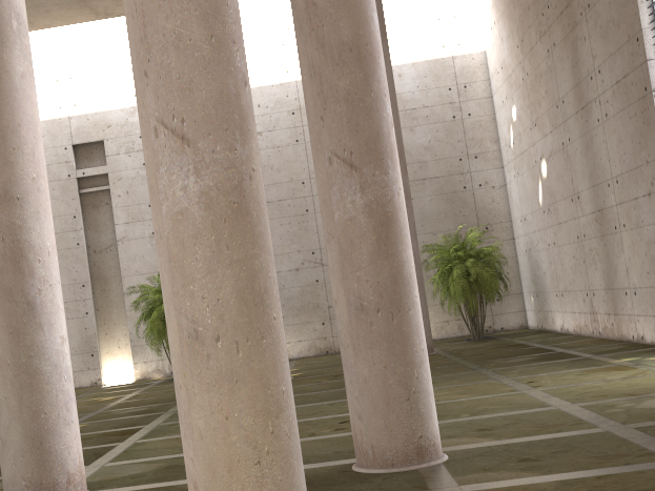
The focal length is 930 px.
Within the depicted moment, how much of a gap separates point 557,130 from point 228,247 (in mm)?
16806

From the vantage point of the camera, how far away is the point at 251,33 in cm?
2810

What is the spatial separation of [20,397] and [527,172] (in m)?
18.6

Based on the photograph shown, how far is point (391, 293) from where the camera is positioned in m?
8.45

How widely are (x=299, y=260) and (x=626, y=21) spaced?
1339 centimetres

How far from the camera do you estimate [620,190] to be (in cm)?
1792

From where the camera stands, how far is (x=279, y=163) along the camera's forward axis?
2785 cm

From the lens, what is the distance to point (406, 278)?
8.56 m

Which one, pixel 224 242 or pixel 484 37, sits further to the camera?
pixel 484 37

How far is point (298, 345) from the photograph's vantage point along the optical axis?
90.3ft

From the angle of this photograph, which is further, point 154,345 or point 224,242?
point 154,345

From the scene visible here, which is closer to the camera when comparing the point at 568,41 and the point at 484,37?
the point at 568,41

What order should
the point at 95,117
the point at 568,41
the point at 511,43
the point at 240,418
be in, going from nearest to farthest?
1. the point at 240,418
2. the point at 568,41
3. the point at 511,43
4. the point at 95,117

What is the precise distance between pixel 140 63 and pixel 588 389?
8.21 meters

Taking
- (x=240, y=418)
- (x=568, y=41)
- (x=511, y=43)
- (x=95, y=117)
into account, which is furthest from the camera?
(x=95, y=117)

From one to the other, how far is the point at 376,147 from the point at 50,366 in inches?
146

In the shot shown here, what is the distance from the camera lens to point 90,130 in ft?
91.5

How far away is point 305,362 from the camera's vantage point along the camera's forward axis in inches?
1015

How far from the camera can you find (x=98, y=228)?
91.6 ft

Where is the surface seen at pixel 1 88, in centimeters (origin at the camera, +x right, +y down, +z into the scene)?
(-316, -152, 884)

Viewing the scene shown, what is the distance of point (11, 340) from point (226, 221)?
367 centimetres

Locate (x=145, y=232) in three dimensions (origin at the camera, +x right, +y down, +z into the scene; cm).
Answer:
(-547, -38, 2771)

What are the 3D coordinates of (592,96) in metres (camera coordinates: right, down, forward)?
(5.14, -2.91, 18.80)
